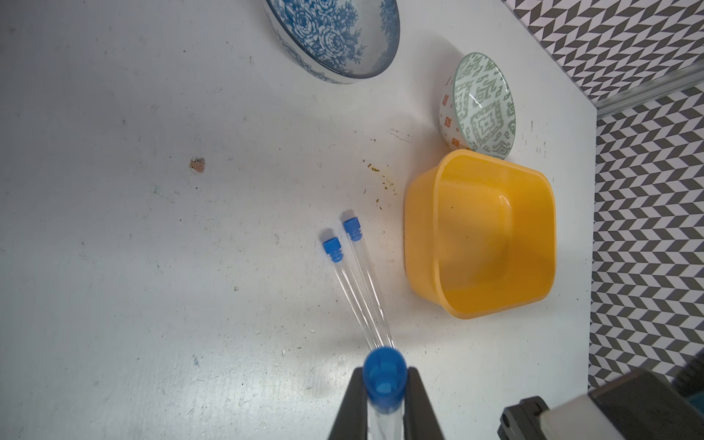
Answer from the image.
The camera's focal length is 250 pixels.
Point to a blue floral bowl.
(334, 33)
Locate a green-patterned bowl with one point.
(480, 106)
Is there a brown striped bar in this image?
Nope.
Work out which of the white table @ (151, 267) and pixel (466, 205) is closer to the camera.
The white table @ (151, 267).
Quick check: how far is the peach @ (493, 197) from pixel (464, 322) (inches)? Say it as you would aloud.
Not found.
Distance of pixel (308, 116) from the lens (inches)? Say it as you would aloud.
Nine inches.
